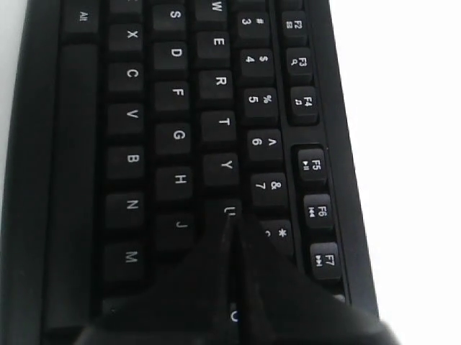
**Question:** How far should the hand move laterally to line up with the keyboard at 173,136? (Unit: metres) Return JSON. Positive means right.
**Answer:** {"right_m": -0.024}

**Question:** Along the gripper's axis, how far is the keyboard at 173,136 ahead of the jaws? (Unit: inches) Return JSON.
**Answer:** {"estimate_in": 1.5}

